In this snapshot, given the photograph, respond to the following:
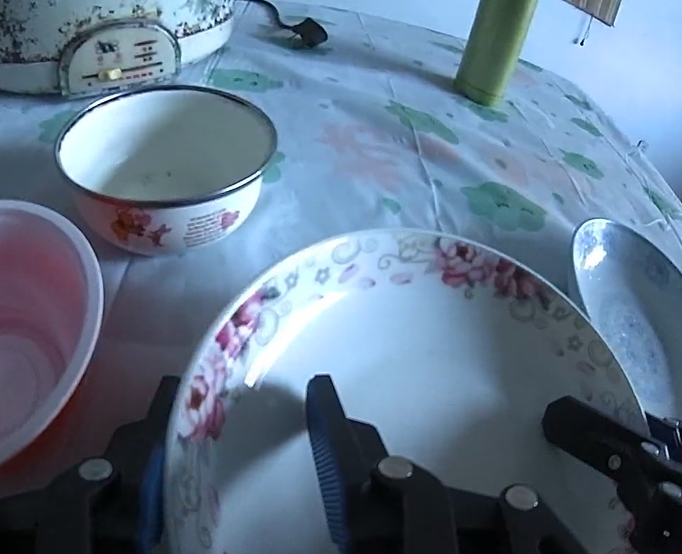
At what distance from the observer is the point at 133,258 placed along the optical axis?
0.185 meters

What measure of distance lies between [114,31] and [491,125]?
1.121 feet

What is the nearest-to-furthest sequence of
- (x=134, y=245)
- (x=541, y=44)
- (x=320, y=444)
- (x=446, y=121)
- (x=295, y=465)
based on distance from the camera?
(x=320, y=444) < (x=295, y=465) < (x=134, y=245) < (x=446, y=121) < (x=541, y=44)

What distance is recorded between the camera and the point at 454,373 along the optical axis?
161 millimetres

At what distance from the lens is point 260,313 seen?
0.426 feet

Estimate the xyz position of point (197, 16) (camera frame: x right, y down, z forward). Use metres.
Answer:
(-0.105, -0.213, 0.285)

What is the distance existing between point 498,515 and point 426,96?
0.389 meters

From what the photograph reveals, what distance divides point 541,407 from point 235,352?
0.416 feet

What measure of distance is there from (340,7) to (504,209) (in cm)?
160.0

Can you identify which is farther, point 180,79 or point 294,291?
point 180,79

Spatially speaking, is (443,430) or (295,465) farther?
(443,430)

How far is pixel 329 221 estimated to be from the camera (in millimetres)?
233

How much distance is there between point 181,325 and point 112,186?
102 millimetres

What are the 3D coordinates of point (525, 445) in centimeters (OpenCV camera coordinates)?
(7.6, 6.4, 14.9)

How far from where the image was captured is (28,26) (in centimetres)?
20.5

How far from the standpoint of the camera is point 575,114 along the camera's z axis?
53.1cm

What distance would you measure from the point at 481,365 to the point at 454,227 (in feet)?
0.376

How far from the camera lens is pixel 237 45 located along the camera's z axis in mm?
380

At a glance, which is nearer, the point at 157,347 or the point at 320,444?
the point at 320,444

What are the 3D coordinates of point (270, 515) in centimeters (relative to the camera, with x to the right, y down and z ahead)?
(-1.7, 6.9, 10.8)

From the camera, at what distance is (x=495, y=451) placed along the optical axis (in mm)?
146

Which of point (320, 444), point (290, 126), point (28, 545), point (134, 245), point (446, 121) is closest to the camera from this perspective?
point (28, 545)

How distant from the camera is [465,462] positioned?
141mm
